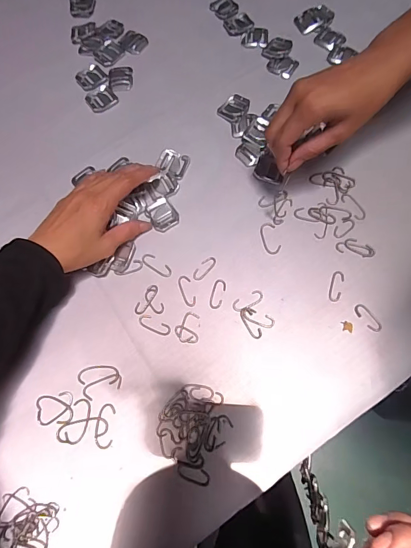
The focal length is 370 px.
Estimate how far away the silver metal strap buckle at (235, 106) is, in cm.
44.6
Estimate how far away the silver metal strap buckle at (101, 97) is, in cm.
46.0
